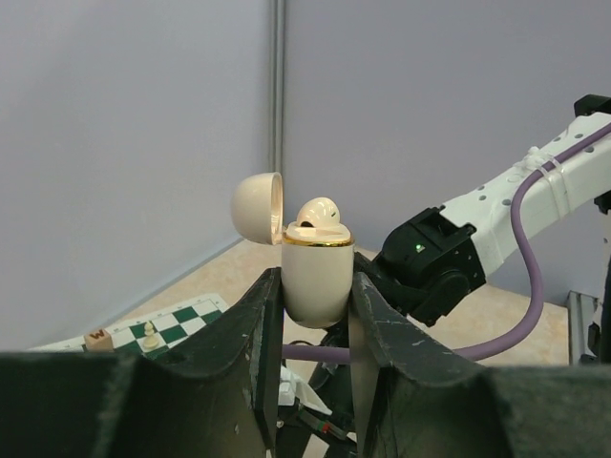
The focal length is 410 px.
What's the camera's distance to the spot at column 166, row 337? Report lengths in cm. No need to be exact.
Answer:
Maybe 70 centimeters.
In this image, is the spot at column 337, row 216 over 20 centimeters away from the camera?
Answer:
No
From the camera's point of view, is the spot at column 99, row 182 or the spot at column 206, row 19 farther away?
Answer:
I think the spot at column 206, row 19.
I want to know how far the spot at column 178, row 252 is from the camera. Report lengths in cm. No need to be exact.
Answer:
87 centimeters from the camera.
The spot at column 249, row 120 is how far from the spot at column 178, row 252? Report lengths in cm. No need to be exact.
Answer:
It's about 34 centimeters.
